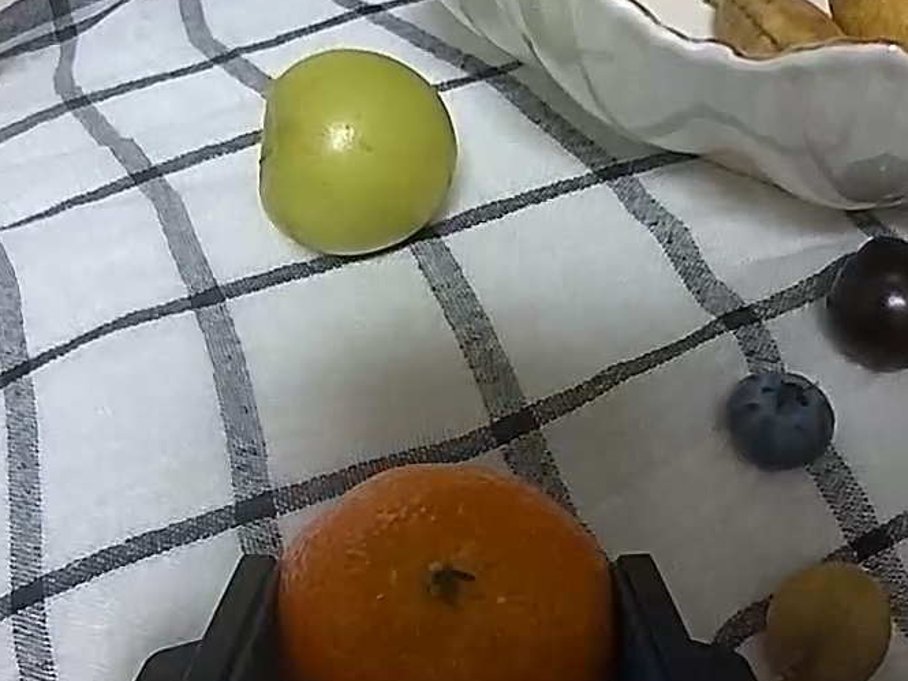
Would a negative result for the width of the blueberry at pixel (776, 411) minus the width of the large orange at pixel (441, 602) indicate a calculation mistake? no
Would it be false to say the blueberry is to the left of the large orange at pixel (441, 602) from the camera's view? yes
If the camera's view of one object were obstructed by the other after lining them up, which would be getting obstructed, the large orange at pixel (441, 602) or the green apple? the green apple
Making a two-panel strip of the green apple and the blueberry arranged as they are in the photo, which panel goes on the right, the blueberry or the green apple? the blueberry
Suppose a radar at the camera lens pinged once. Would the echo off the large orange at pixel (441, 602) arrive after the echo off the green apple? no
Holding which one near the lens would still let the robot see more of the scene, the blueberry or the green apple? the blueberry
